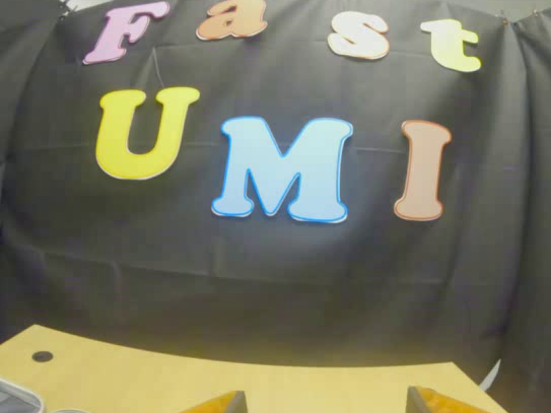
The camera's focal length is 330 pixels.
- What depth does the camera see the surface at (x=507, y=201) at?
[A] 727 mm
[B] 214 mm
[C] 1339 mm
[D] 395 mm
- [A] 727 mm
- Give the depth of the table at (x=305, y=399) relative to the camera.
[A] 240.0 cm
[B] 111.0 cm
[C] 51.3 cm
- [C] 51.3 cm
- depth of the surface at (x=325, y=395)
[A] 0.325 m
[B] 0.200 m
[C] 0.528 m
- [C] 0.528 m
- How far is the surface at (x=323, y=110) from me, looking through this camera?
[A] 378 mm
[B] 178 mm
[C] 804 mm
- [C] 804 mm
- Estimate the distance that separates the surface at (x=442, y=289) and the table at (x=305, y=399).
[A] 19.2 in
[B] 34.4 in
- [A] 19.2 in
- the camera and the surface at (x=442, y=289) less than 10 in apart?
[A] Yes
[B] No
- [B] No
